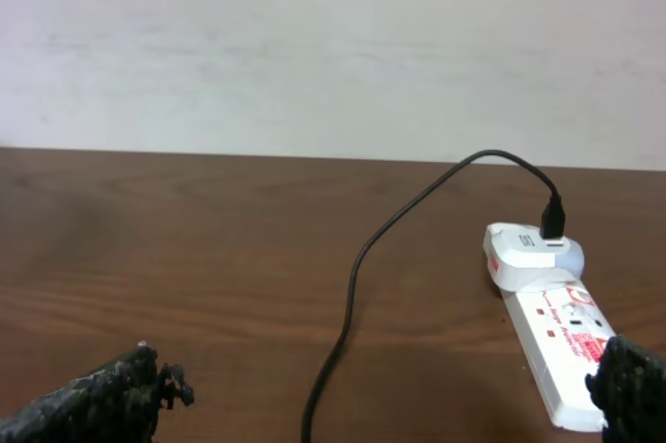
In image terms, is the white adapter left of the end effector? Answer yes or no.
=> No
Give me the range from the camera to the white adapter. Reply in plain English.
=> 12.1 inches from the camera.
